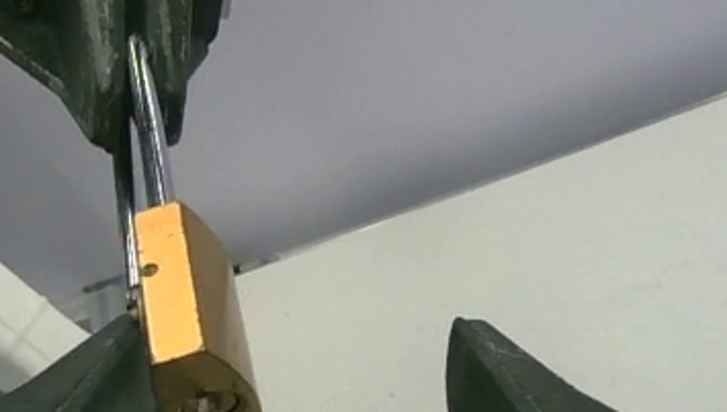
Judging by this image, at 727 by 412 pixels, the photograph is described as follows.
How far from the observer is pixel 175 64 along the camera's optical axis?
161 mm

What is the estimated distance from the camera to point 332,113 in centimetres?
84.6

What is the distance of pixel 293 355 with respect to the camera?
2.566 feet

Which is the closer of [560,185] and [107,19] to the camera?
[107,19]

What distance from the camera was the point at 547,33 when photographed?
2.871 ft

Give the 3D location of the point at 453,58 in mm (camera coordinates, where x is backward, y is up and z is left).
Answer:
(-856, 140, -84)

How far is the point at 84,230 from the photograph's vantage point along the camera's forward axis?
836 millimetres

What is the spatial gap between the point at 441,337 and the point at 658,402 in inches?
7.18

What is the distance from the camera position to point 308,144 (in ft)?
2.82

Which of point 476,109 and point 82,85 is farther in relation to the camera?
point 476,109

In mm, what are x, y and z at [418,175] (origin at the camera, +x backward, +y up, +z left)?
(-923, 31, -56)

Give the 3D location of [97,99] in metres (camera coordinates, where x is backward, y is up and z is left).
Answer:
(-0.154, 0.019, 0.047)

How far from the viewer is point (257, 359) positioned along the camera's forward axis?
2.573 ft

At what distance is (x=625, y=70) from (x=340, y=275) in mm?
366

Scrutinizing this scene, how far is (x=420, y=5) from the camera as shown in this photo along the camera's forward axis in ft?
2.66

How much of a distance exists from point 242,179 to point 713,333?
438mm

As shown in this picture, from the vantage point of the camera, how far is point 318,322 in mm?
804

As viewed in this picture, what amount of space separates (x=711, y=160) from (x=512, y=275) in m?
0.23

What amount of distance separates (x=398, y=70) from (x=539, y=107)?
0.17 m

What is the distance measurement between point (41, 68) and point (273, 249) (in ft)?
2.41

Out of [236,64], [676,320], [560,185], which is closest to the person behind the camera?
[676,320]

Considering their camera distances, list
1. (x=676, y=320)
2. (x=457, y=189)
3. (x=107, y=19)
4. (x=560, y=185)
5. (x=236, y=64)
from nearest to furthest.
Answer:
(x=107, y=19), (x=676, y=320), (x=236, y=64), (x=560, y=185), (x=457, y=189)
